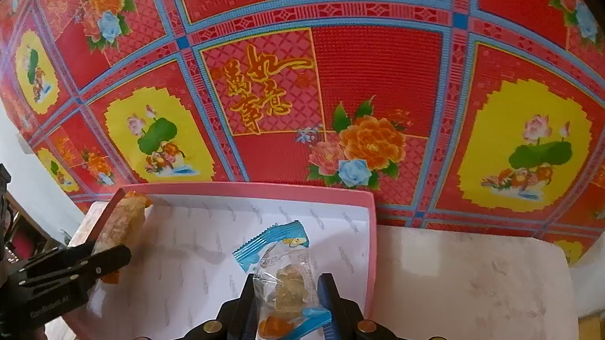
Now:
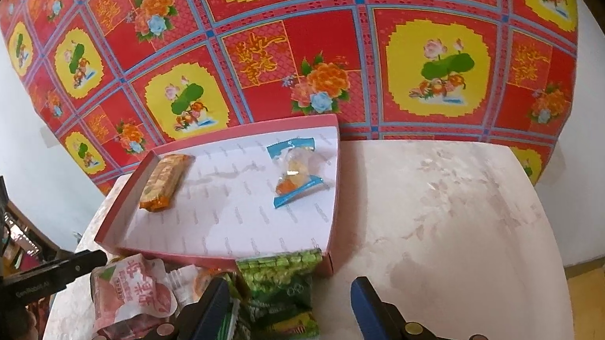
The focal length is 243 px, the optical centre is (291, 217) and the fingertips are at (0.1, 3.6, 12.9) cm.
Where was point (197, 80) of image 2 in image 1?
[167, 114]
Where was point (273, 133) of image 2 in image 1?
[275, 201]
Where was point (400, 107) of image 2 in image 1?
[463, 195]
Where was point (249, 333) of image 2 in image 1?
out of view
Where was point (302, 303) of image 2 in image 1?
out of view
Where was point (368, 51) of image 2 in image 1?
[449, 112]
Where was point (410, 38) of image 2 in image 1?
[513, 106]
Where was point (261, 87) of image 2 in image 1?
[262, 138]
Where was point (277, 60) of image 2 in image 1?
[293, 99]
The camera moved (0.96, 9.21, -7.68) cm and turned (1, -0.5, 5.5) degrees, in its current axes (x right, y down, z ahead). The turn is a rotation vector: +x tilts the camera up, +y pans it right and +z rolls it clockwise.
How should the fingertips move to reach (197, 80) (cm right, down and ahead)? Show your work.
In image 1: (167, 114)
Lens distortion: too large to triangulate
Estimated depth: about 23.3 cm
Right of the camera: about -10.8 cm
Down from the camera: about -15.9 cm
From the fingertips = (right, down, depth) - fingertips = (-10.8, -15.9, 23.3) - (0.1, 3.6, 12.9) = (-10.9, -19.5, 10.4) cm
If I closed now, would that point be between the fingertips? no
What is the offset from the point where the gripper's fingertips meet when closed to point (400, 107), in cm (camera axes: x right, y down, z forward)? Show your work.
In image 1: (463, 195)
Lens distortion: too large to triangulate
Estimated depth: about 22.3 cm
Right of the camera: about 11.7 cm
Down from the camera: about -11.8 cm
From the fingertips = (right, down, depth) - fingertips = (11.7, -11.8, 22.3) - (0.1, 3.6, 12.9) = (11.6, -15.4, 9.4) cm
If I closed now, would that point be between the fingertips? no
